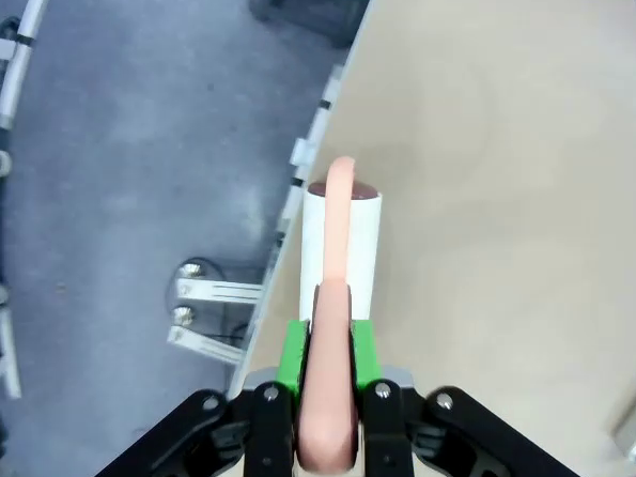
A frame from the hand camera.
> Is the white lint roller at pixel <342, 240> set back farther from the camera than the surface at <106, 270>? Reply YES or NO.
NO
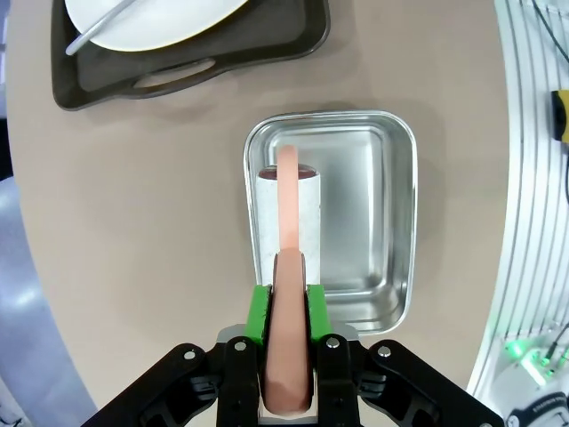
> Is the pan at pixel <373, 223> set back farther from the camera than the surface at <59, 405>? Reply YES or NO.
NO
